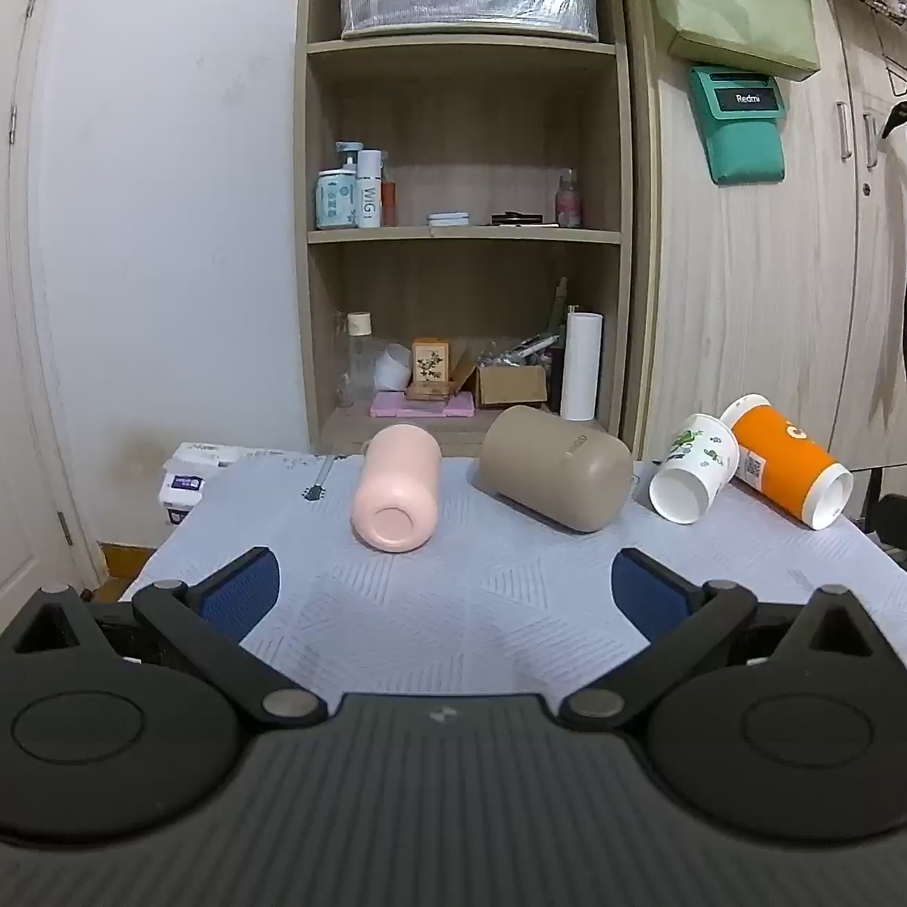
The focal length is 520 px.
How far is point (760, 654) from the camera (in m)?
0.08
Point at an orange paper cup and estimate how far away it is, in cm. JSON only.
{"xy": [788, 467], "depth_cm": 38.0}
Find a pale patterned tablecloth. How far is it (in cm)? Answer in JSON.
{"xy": [468, 628], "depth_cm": 28.8}
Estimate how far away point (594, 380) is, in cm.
84.0
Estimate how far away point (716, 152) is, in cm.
57.0
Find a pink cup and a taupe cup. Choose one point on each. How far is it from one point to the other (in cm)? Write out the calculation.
Pink cup: pixel (395, 489), depth ≈ 34.3 cm
Taupe cup: pixel (555, 467), depth ≈ 36.6 cm
Difference in the image plane ≈ 11.2 cm
Depth difference = 36.6 - 34.3 = 2.3 cm
Distance = √(difference in the image plane² + depth difference²) = √(11.2² + 2.3²) = 11.4 cm
